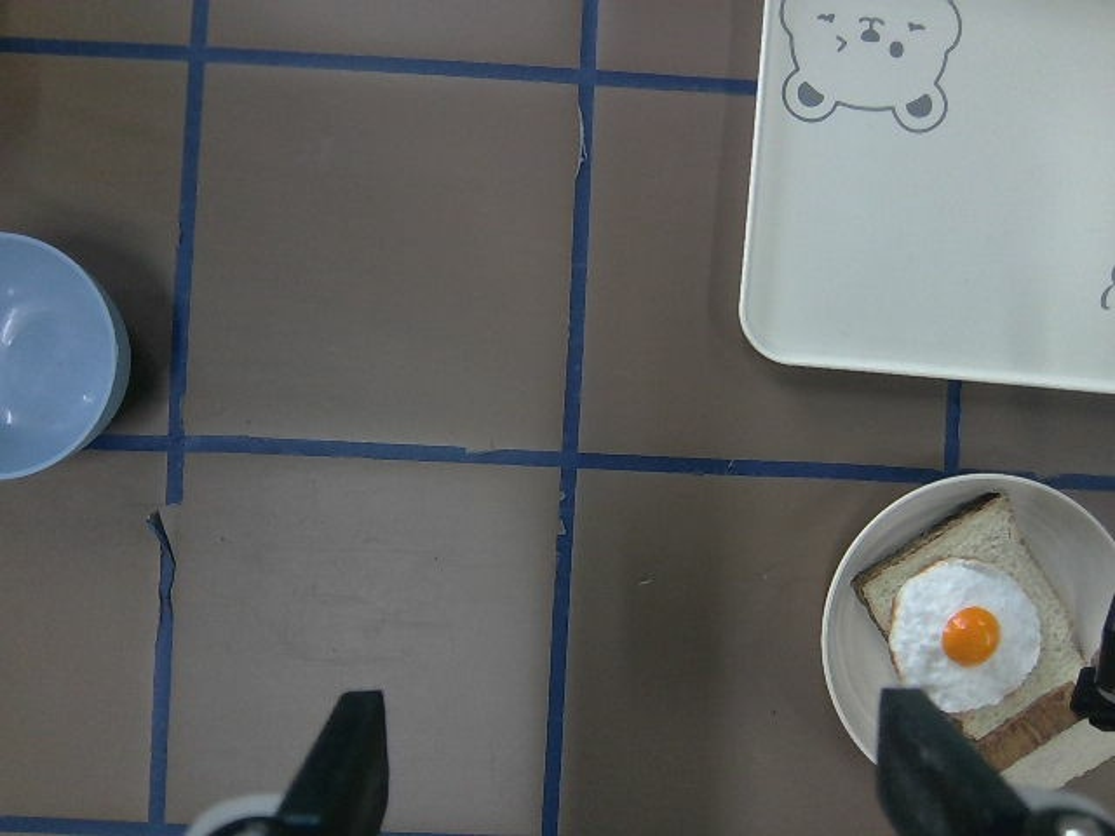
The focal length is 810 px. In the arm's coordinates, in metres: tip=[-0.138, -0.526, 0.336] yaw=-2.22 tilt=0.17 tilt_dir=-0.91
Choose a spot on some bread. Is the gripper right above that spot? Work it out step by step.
Bread: pixel (1007, 730)
Going straight down, the gripper lands at: (564, 541)
Offset right in the image ≈ 0.266 m
Offset up in the image ≈ -0.121 m
Image right, in the arm's axes = (cos(yaw), sin(yaw)) = (cos(-2.22), sin(-2.22)) = (-0.605, -0.797)
Image up, in the arm's axes = (-sin(yaw), cos(yaw)) = (0.797, -0.605)
Move = offset right · image right + offset up · image up = 0.266 · (-0.605, -0.797) + (-0.121) · (0.797, -0.605) = (-0.257, -0.139) m
New position = tip + move = (-0.138, -0.526) + (-0.257, -0.139) = (-0.395, -0.665) m
Distance to move = √((-0.257)² + (-0.139)²) = 0.292 m
Lined up (within 0.02 m)? 0.292 ≥ 0.02, so no
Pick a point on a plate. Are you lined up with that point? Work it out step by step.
Plate: pixel (1070, 544)
Going straight down, the gripper lands at: (564, 541)
Offset right in the image ≈ 0.309 m
Offset up in the image ≈ -0.009 m
Image right, in the arm's axes = (cos(yaw), sin(yaw)) = (cos(-2.22), sin(-2.22)) = (-0.605, -0.797)
Image up, in the arm's axes = (-sin(yaw), cos(yaw)) = (0.797, -0.605)
Move = offset right · image right + offset up · image up = 0.309 · (-0.605, -0.797) + (-0.009) · (0.797, -0.605) = (-0.194, -0.241) m
New position = tip + move = (-0.138, -0.526) + (-0.194, -0.241) = (-0.332, -0.767) m
Distance to move = √((-0.194)² + (-0.241)²) = 0.309 m
Lined up (within 0.02 m)? 0.309 ≥ 0.02, so no
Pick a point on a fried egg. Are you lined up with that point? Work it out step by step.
Fried egg: pixel (966, 626)
Going straight down, the gripper lands at: (564, 541)
Offset right in the image ≈ 0.233 m
Offset up in the image ≈ -0.053 m
Image right, in the arm's axes = (cos(yaw), sin(yaw)) = (cos(-2.22), sin(-2.22)) = (-0.605, -0.797)
Image up, in the arm's axes = (-sin(yaw), cos(yaw)) = (0.797, -0.605)
Move = offset right · image right + offset up · image up = 0.233 · (-0.605, -0.797) + (-0.053) · (0.797, -0.605) = (-0.183, -0.154) m
New position = tip + move = (-0.138, -0.526) + (-0.183, -0.154) = (-0.321, -0.680) m
Distance to move = √((-0.183)² + (-0.154)²) = 0.239 m
Lined up (within 0.02 m)? 0.239 ≥ 0.02, so no
